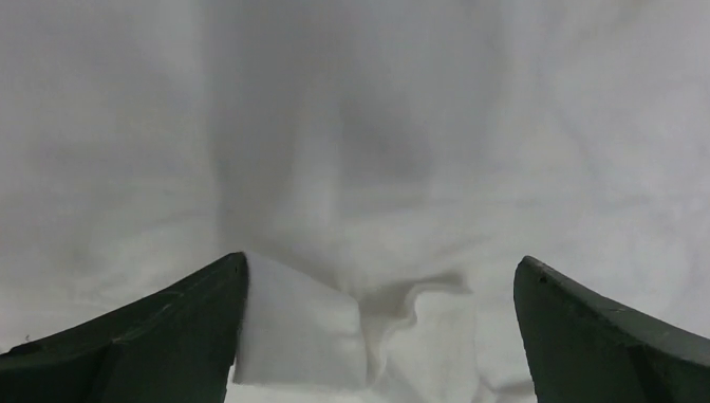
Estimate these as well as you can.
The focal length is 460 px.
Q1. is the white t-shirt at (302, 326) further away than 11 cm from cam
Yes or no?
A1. Yes

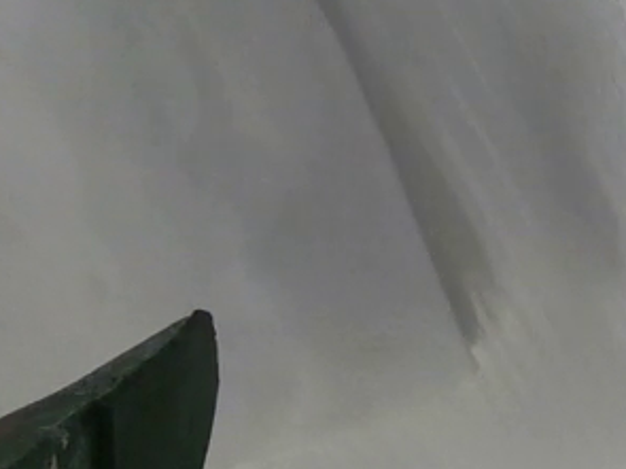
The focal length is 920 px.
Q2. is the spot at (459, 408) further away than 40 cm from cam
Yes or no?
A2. No

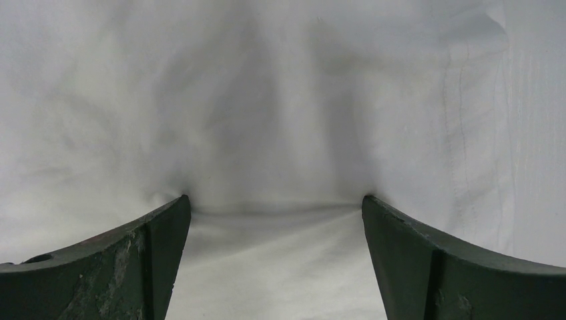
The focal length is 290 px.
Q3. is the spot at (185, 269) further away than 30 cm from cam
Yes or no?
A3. No

